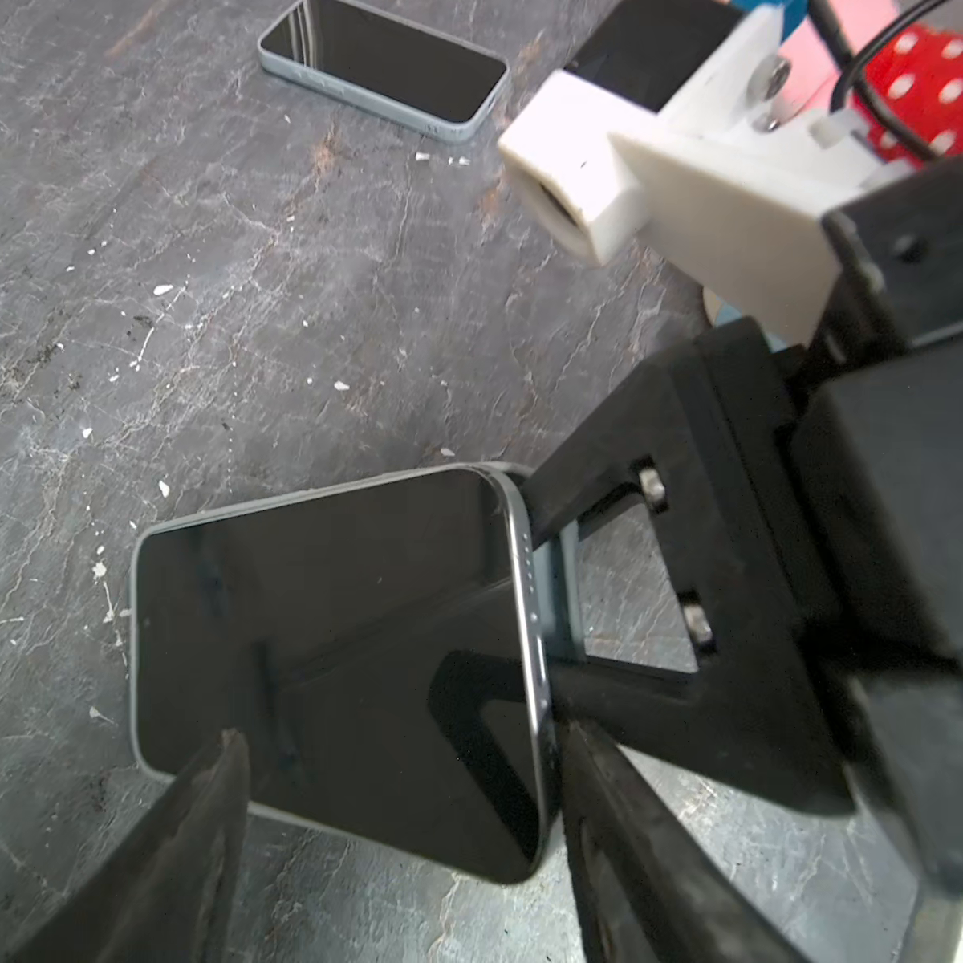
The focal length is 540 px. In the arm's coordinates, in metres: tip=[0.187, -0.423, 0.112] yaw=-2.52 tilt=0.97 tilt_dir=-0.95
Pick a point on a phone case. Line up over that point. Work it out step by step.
Phone case: pixel (303, 75)
Going straight down, the gripper lands at: (401, 770)
Offset right in the picture ≈ -0.060 m
Offset up in the picture ≈ 0.353 m
Picture right, in the arm's axes = (cos(yaw), sin(yaw)) = (cos(-2.52), sin(-2.52)) = (-0.813, -0.582)
Picture up, in the arm's axes = (-sin(yaw), cos(yaw)) = (0.582, -0.813)
Move = offset right × picture right + offset up × picture up = -0.060 × (-0.813, -0.582) + 0.353 × (0.582, -0.813) = (0.254, -0.252) m
New position = tip + move = (0.187, -0.423) + (0.254, -0.252) = (0.441, -0.675) m
Length of the move = √(0.254² + (-0.252)²) = 0.358 m
Lined up before the move (within 0.02 m)? 0.358 ≥ 0.02, so no
